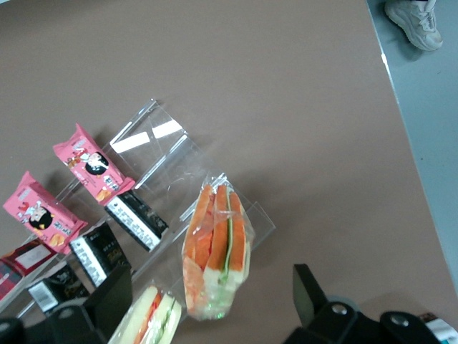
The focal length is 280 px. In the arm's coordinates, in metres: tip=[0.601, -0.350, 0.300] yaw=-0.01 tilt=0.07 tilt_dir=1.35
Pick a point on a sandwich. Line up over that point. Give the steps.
Sandwich: pixel (218, 250)
Going straight down, the gripper lands at: (220, 227)
Gap right in the picture: about -0.001 m
Gap up in the picture: about -0.013 m
Picture right, in the arm's axes = (cos(yaw), sin(yaw)) = (cos(-0.01), sin(-0.01)) = (1.000, -0.010)
Picture up, in the arm's axes = (-sin(yaw), cos(yaw)) = (0.010, 1.000)
Move = gap right * picture right + gap up * picture up = -0.001 * (1.000, -0.010) + (-0.013) * (0.010, 1.000) = (-0.001, -0.013) m
Target = tip + move = (0.601, -0.350) + (-0.001, -0.013) = (0.600, -0.363) m
Length of the move = sqrt((-0.001)^2 + (-0.013)^2) = 0.013 m
Lined up before moving (within 0.02 m)? 0.013 < 0.02, so yes
